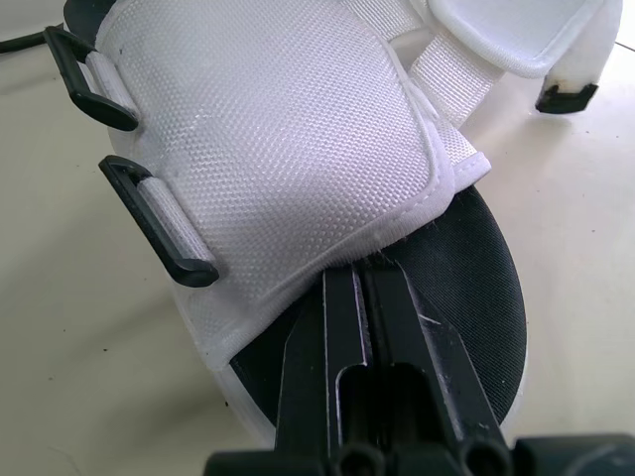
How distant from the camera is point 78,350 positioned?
0.11 metres

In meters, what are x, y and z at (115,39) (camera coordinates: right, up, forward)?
(-0.056, 0.055, 0.105)

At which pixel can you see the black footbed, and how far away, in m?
(476, 289), 0.103 m

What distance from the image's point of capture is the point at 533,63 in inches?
4.49

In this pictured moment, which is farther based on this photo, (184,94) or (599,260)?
(599,260)

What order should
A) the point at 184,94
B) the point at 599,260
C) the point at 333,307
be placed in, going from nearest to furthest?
the point at 333,307 → the point at 184,94 → the point at 599,260

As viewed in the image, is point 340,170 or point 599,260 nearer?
point 340,170

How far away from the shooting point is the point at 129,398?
0.341ft

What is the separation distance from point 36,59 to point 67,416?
0.17 m

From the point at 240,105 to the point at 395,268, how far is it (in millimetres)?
52

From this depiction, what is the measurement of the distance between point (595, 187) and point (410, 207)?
10.8 cm

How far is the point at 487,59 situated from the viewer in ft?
0.38

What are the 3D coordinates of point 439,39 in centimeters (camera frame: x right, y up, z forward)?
(3.6, 6.0, 11.5)

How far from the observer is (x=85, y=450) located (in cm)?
9.8

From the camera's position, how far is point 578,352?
0.364ft

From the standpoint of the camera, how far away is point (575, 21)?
120mm

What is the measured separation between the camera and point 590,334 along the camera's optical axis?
0.12 metres

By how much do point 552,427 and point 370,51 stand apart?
0.365 ft
